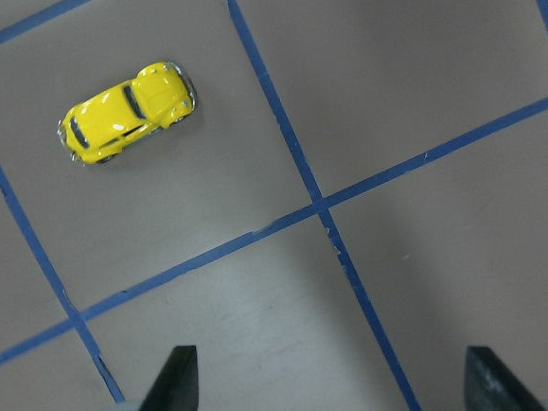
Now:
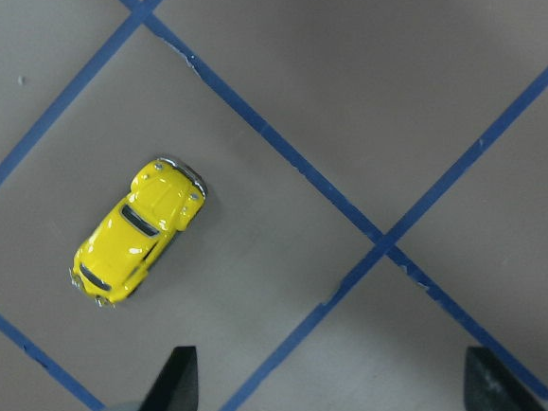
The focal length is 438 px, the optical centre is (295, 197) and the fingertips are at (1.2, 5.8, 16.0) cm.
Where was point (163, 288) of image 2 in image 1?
[128, 169]
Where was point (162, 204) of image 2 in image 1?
[157, 98]
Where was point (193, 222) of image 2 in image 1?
[175, 125]
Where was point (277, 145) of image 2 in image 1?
[267, 93]
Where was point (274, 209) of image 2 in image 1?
[243, 141]
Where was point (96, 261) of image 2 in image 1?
[84, 122]
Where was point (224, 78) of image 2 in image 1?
[248, 22]
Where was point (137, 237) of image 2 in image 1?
[126, 115]
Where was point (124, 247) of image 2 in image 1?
[111, 121]
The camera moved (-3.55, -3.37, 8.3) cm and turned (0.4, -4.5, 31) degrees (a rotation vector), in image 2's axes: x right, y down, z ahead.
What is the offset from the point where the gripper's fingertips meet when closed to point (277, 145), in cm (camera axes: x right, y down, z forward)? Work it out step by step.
Match in image 1: (267, 93)
Lens distortion: small
Without the rotation = (267, 93) rotated by (-0.4, 4.5, -31) degrees = (251, 117)
Disparity in y = 117 - 145 = -28 px
Pixels from centre = 117 - 197 = -80 px
Depth = (focal length * move down - pixels from centre * move ahead) / disparity = (438 * (-3.37) - (-80) * 8.3) / (-28) = (-1476.06 - (-664)) / (-28) = -812.06 / (-28) = 29.0 cm
Right of the camera = (x - centre x) * depth / focal length = (277 - 295) * 29.0 / 438 = -1.2 cm
Down from the camera = (y - centre y) * depth / focal length = (145 - 197) * 29.0 / 438 = -3.4 cm
From the fingertips = (right, down, depth) - fingertips = (-1.2, -3.4, 29.0) - (1.2, 5.8, 16.0) = (-2.4, -9.2, 13.0) cm
If I closed now, would that point be between the fingertips? no
